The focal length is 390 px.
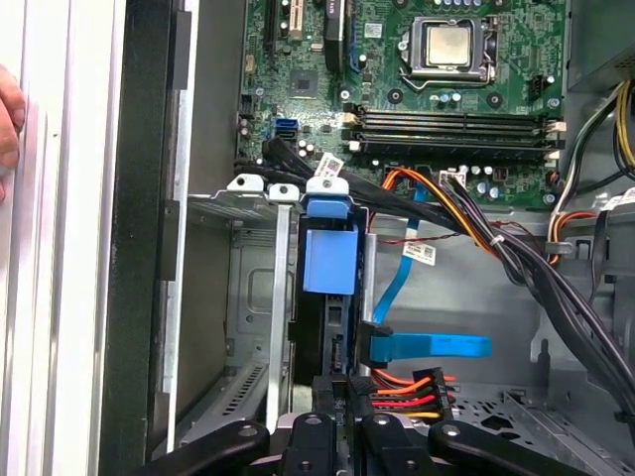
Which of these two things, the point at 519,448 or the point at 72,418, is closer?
the point at 519,448

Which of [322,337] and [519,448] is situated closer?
[519,448]

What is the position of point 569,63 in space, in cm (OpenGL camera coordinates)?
(19.9, 14.1, -30.5)

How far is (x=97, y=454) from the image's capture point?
0.156m

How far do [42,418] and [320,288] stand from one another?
0.323m

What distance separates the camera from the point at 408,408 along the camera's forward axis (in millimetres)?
165

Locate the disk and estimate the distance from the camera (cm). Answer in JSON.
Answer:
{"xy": [329, 260], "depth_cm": 16.3}

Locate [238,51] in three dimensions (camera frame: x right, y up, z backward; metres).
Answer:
(-0.059, 0.147, -0.299)

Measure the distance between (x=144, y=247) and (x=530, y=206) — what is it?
0.896 feet

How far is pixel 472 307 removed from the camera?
31.5 cm

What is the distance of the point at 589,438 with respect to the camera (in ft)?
0.813

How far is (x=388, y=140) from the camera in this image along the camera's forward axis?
289 mm

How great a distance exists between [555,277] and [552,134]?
12.3 cm

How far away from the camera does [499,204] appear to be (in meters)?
0.299

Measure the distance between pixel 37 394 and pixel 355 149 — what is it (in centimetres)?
33.9

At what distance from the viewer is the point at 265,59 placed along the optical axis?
0.309m

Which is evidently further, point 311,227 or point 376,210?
point 376,210

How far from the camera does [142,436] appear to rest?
14.9 cm
